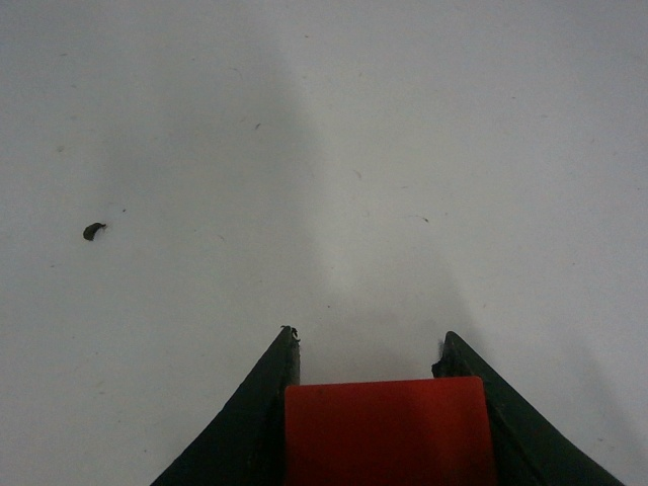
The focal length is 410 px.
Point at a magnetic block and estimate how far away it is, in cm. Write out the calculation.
Pixel: (417, 432)
Opposite edges: (286, 431), (489, 431)
Apparent span = 489 - 286 = 203 px
True span: about 3.4 cm
Distance from the camera = focal length * true span / apparent span = 410 * 3.4 / 203 = 6.9 cm
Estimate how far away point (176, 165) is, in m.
0.126
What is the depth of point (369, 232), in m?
0.118
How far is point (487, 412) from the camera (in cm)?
7.4
